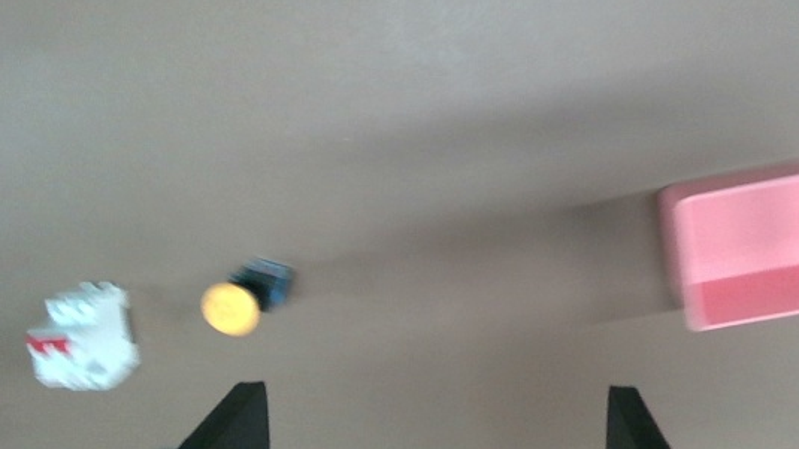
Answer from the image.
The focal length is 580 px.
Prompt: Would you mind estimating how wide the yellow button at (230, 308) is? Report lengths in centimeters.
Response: 4.3 centimeters

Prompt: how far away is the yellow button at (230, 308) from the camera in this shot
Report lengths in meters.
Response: 0.436 meters

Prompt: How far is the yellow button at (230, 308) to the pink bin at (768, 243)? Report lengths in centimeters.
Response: 44.9 centimeters

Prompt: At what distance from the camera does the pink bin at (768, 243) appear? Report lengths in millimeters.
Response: 505 millimeters

